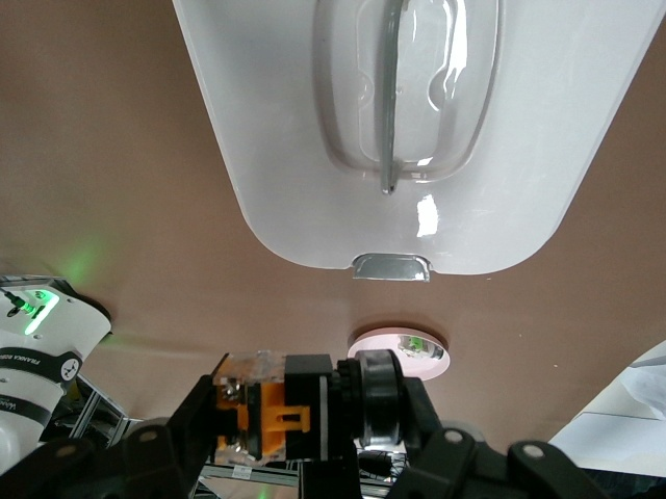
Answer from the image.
(1) How much extra distance from the camera does the surface at 425,217 have compared with the surface at 583,141? In centimetres, please. Tell me briefly.
Solution: by 5.8 cm
(2) Find the distance between the surface at 618,126 and the camera. In centimetres, please. Tell me briefly.
Solution: About 38.0 cm.
(3) Could you check which is nearer to the camera, the surface at 298,126 or the surface at 329,362? Answer in a sentence.
Solution: The nearer one is the surface at 329,362.
(4) Please tell me the depth of the surface at 240,443 as seen from the camera. In centimetres, please. Tell me briefly.
Solution: About 13.3 cm from the camera.
(5) the depth at the surface at 32,222? In centimetres, please. Tell me briefly.
Solution: About 58.0 cm.
